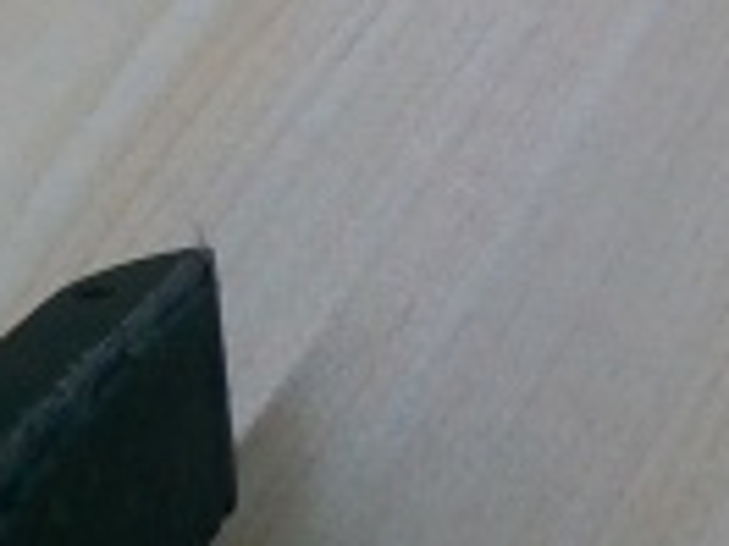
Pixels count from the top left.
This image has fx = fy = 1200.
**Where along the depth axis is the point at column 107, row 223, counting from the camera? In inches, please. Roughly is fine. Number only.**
5

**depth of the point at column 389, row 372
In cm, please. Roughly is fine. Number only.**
11

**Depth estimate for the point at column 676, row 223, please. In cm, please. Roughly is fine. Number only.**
11

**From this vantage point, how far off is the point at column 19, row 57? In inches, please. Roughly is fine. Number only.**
5

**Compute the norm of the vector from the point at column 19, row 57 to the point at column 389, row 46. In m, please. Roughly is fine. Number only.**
0.04

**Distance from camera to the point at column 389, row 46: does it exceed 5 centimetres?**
Yes.

